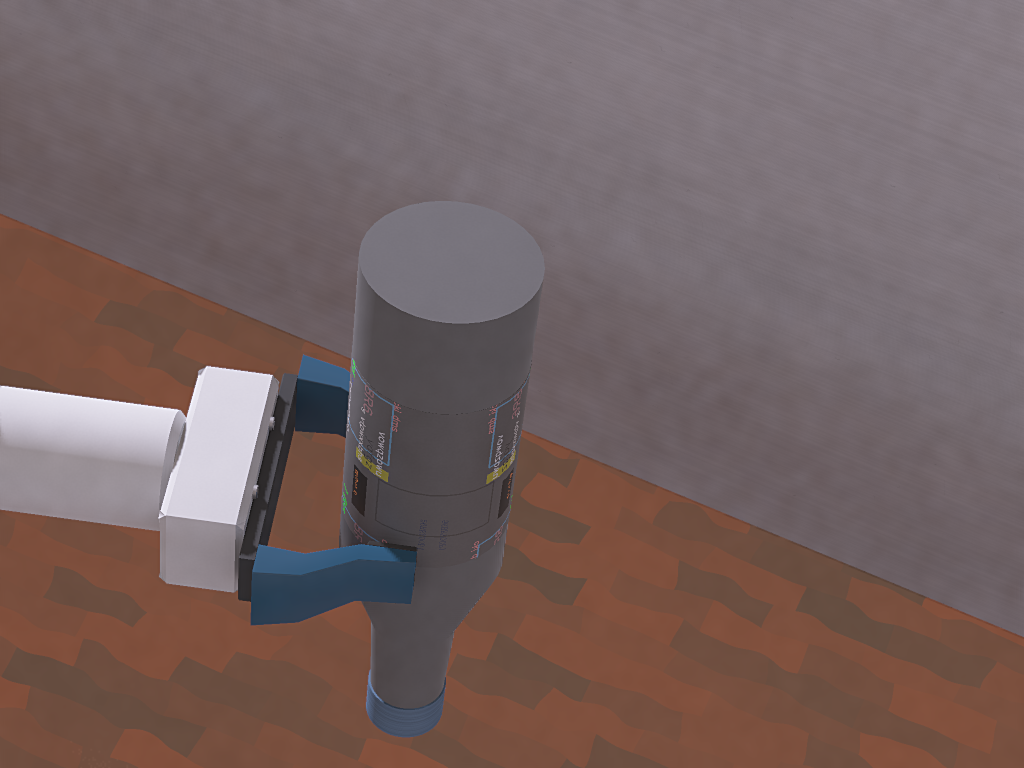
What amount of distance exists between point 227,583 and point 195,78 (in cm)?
54.9

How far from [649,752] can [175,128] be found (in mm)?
494

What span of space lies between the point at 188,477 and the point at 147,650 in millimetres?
317

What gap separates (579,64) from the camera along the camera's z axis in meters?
1.12

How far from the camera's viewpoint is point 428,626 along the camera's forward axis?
0.83m

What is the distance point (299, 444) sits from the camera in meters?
1.15

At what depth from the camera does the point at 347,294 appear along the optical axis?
4.667 ft

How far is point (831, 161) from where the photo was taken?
43.29 inches

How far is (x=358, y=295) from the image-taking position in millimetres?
740

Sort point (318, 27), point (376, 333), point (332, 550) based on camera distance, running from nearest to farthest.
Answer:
1. point (376, 333)
2. point (332, 550)
3. point (318, 27)

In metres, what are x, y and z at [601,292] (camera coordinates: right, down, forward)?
(0.050, -0.051, 1.291)

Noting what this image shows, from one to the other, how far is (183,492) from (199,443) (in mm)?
24

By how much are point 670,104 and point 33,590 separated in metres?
0.39

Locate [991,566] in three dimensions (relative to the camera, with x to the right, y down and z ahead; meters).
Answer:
(0.284, 0.108, 1.359)

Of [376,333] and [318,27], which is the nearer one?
[376,333]

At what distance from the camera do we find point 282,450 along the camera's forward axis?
0.82 m

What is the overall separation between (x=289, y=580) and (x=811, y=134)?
0.42m

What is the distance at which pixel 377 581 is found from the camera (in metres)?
0.79

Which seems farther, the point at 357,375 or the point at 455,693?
the point at 455,693

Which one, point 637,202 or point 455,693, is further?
point 637,202

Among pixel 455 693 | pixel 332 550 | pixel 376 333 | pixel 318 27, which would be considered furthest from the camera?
pixel 318 27

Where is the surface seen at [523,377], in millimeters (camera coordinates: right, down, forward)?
(4, -2, 756)

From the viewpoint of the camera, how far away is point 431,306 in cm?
72.2
